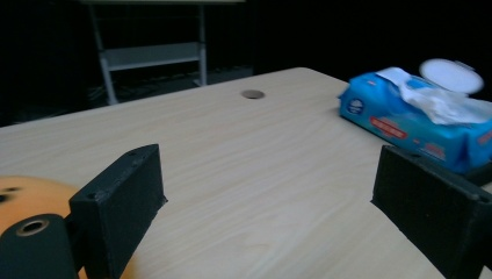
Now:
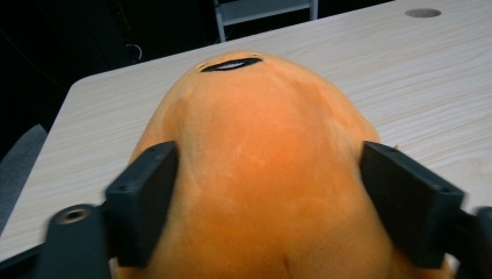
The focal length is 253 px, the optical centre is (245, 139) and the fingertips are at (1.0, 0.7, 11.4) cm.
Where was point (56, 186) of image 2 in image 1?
out of view
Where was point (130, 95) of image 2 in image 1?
out of view
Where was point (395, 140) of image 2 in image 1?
[193, 221]
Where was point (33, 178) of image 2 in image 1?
out of view
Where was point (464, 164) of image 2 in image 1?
[234, 239]
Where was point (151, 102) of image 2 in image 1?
out of view
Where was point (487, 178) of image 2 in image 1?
[247, 250]
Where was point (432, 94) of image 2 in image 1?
[234, 174]
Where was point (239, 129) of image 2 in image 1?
out of view
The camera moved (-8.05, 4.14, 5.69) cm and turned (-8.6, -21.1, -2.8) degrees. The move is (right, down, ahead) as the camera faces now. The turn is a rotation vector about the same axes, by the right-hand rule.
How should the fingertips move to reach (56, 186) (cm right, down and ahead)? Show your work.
In image 1: out of view, so can't triangulate
Depth by eye ≈ 21.3 cm
Right of the camera ≈ -16.2 cm
Down from the camera ≈ 4.0 cm
From the fingertips = (right, down, depth) − fingertips = (-16.2, 4.0, 21.3) − (1.0, 0.7, 11.4) = (-17.2, 3.3, 9.9) cm
Between the fingers? no
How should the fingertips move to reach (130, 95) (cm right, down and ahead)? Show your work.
In image 1: out of view, so can't triangulate
Depth by eye ≈ 31.7 cm
Right of the camera ≈ -14.6 cm
Down from the camera ≈ -5.5 cm
From the fingertips = (right, down, depth) − fingertips = (-14.6, -5.5, 31.7) − (1.0, 0.7, 11.4) = (-15.6, -6.2, 20.3) cm
Between the fingers? no
